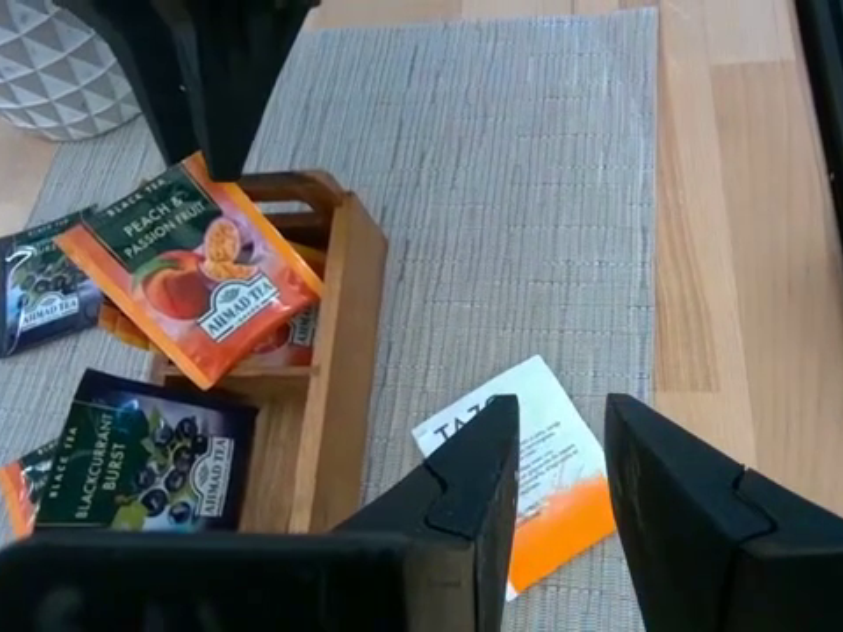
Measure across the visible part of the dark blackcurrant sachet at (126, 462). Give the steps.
Physical span ≈ 7.4 cm
Edges: (58, 448), (244, 487)
Apparent span = sqrt((244 - 58)^2 + (487 - 448)^2) = 190 px
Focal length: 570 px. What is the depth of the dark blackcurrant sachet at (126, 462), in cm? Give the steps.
Distance = focal length * physical span / apparent span = 570 * 7.4 / 190 = 22.2 cm
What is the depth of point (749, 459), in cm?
23.8
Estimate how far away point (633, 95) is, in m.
0.310
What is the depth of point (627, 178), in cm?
29.2
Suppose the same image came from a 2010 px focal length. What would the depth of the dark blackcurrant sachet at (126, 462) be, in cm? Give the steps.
Distance = focal length * physical span / apparent span = 2010 * 7.4 / 190 = 78.3 cm
